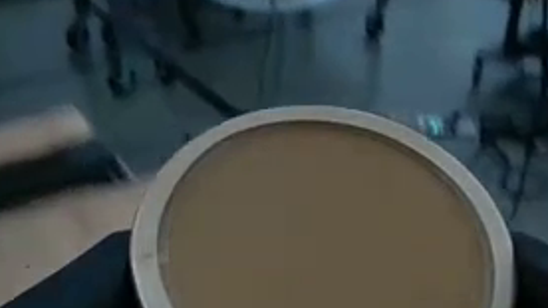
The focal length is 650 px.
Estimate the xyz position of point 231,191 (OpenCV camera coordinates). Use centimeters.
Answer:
(-0.7, 0.6, 10.3)

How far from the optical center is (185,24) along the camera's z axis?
113.15 inches

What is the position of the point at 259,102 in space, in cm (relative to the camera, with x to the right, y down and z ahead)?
(-6.1, -20.7, 259.6)

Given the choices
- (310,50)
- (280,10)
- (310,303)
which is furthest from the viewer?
(310,50)

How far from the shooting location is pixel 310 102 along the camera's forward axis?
8.537 feet

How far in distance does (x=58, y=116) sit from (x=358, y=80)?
80.18 inches

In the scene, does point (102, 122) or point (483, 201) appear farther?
point (102, 122)

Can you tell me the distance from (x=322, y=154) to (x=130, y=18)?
8.949ft

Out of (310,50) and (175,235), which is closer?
(175,235)

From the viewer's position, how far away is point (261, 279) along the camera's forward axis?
97 millimetres

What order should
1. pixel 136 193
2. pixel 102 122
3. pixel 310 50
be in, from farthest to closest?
pixel 310 50
pixel 102 122
pixel 136 193

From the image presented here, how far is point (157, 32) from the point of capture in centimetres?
281.4

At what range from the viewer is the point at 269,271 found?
98 mm

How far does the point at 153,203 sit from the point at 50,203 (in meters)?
0.678

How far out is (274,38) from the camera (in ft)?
10.205

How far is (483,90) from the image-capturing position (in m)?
2.670

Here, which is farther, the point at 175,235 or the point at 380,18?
the point at 380,18

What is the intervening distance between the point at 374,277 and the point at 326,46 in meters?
3.040

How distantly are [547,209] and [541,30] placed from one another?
3.291 feet

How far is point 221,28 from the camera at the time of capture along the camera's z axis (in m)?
3.275

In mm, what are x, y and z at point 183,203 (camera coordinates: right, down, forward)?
(-14, 8, 100)

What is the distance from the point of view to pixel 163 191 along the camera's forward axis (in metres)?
0.099

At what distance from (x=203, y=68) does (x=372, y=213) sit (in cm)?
282.6
